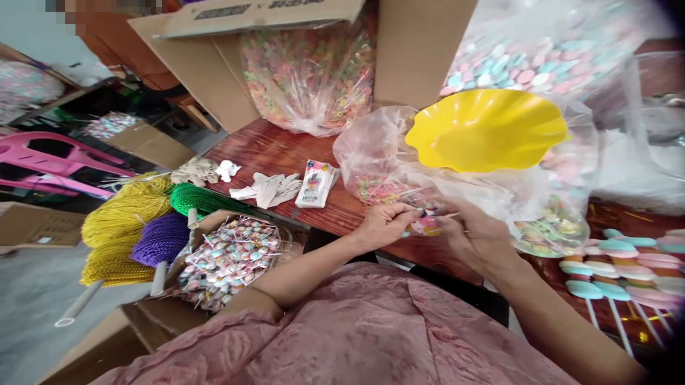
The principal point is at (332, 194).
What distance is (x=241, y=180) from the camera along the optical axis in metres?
0.487

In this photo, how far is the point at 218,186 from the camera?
49.0 cm

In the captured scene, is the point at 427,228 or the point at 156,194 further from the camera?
the point at 156,194

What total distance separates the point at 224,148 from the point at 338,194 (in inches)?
18.11

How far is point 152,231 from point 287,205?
0.749 metres

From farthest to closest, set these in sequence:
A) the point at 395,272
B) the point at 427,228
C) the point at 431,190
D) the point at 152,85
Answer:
the point at 152,85 > the point at 431,190 > the point at 395,272 > the point at 427,228

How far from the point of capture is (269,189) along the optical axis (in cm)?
39.4

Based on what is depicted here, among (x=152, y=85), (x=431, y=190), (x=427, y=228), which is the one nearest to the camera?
(x=427, y=228)

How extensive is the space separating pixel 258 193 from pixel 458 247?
40.0 centimetres

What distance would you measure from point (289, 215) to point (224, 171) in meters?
0.266

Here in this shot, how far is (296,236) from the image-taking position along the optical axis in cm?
69.6

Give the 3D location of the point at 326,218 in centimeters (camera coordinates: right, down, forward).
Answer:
(-1.4, 7.2, 38.6)

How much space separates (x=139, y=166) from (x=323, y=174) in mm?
2361

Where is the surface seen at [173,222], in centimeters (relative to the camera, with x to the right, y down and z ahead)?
(-75.9, 17.8, 80.0)

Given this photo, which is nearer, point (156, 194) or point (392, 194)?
point (392, 194)

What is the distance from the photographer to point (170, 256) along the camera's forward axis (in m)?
0.659

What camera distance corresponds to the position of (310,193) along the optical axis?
381 millimetres

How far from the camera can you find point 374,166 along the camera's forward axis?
1.139 feet

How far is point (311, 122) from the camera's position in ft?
1.604

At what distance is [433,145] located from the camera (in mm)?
439

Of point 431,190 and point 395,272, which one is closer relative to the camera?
point 395,272

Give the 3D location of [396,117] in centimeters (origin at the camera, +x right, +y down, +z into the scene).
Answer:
(13.3, -21.3, 35.1)

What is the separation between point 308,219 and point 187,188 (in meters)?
0.777
